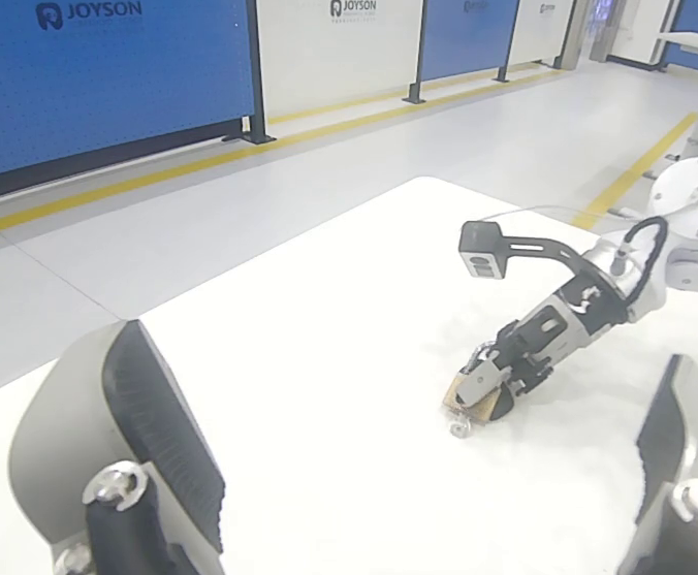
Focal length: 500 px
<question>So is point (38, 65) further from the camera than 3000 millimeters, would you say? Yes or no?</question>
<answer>No</answer>
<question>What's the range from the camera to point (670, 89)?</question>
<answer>About 469.5 centimeters</answer>
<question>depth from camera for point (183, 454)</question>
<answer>About 10.0 centimeters</answer>
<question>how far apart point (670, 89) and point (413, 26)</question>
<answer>About 314.0 centimeters</answer>
